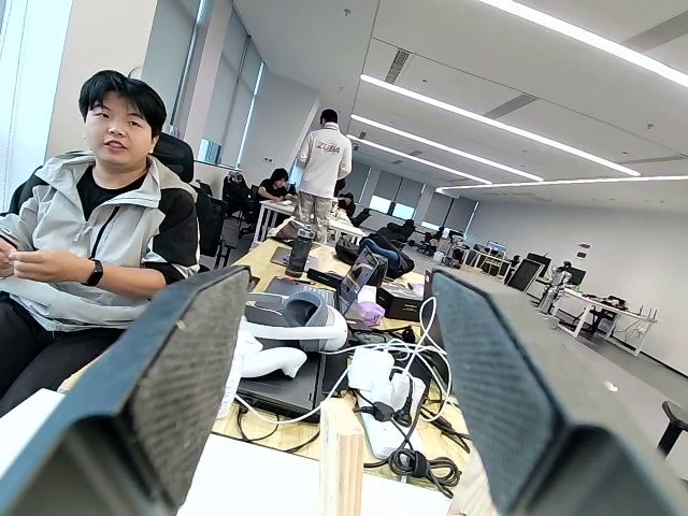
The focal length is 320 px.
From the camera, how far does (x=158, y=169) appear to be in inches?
36.15

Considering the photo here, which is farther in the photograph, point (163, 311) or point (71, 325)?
point (71, 325)

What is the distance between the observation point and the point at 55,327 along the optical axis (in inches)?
33.30

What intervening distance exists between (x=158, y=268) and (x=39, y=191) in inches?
13.59

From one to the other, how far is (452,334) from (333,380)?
596mm

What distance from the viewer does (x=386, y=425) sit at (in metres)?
0.557

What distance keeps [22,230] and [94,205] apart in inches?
7.24

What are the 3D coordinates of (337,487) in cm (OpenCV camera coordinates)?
(-0.3, 13.3, 19.6)

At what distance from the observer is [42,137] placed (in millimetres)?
1033

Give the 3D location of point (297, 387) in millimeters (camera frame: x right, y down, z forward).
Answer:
(-80, 217, 584)

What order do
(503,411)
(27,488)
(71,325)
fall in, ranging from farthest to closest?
(71,325) → (503,411) → (27,488)

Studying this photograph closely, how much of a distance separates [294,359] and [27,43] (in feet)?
4.329

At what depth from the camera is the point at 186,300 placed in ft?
0.221

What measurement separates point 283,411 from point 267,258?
3.383ft

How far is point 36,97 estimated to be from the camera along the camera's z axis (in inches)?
40.05

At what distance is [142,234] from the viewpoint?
0.893 m

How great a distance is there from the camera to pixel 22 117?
1.021 meters

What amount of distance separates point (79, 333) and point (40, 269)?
22.3 cm

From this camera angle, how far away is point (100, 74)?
81.2 centimetres

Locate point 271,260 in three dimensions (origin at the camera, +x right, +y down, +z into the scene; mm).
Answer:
(-322, -27, 1482)

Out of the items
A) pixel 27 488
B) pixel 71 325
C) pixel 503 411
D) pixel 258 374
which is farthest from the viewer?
pixel 71 325

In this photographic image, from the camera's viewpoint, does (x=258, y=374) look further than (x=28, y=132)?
No

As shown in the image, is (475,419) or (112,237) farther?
(112,237)
